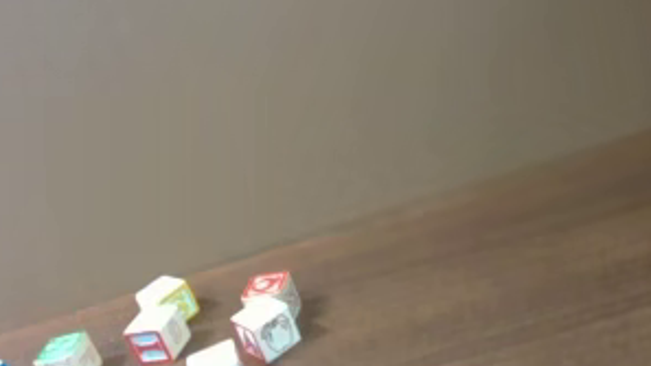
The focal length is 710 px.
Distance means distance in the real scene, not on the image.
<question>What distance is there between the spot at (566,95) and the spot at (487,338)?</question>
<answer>Looks like 0.28m.</answer>
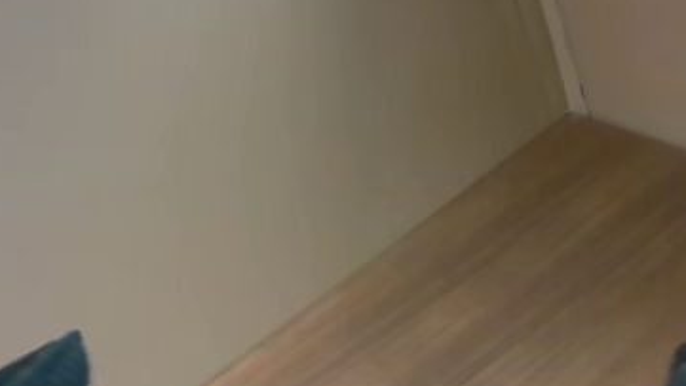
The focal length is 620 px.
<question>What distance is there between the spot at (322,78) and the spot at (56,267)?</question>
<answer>Looks like 0.35m.</answer>
